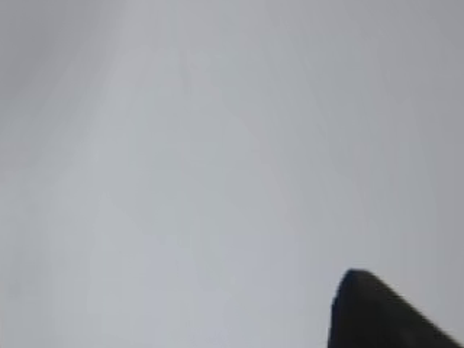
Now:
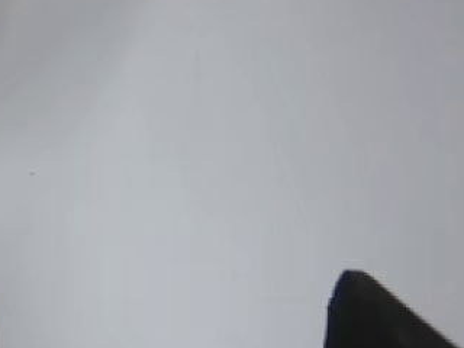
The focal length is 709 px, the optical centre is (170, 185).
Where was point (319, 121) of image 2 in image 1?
[314, 111]
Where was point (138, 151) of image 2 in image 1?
[133, 170]
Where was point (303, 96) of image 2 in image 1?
[295, 86]
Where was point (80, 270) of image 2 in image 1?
[91, 304]
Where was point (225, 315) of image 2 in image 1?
[240, 332]
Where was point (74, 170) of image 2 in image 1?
[72, 199]
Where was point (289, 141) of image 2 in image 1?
[285, 138]
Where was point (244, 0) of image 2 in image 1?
out of view
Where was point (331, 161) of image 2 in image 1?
[330, 154]
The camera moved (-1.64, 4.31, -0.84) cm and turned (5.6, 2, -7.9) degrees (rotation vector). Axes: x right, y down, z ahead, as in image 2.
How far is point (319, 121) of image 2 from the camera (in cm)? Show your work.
Same point in image 1: (314, 111)
Lens distortion: small
Without the rotation = (314, 111) rotated by (-5.6, -2, 7.9) degrees = (292, 199)
Parallax in y = 199 - 121 = 78 px
Pixels from centre = 199 - 185 = 14 px
Depth = (focal length * move down - pixels from centre * move ahead) / parallax = (709 * 4.31 - 14 * (-0.84)) / 78 = (3055.79 - (-11.76)) / 78 = 3067.55 / 78 = 39.3 cm
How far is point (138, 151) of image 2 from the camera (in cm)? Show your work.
Same point in image 1: (133, 170)
Lens distortion: small
Without the rotation = (133, 170) rotated by (-5.6, -2, 7.9) degrees = (106, 233)
Parallax in y = 233 - 151 = 82 px
Pixels from centre = 233 - 185 = 48 px
Depth = (focal length * move down - pixels from centre * move ahead) / parallax = (709 * 4.31 - 48 * (-0.84)) / 82 = (3055.79 - (-40.32)) / 82 = 3096.11 / 82 = 37.8 cm
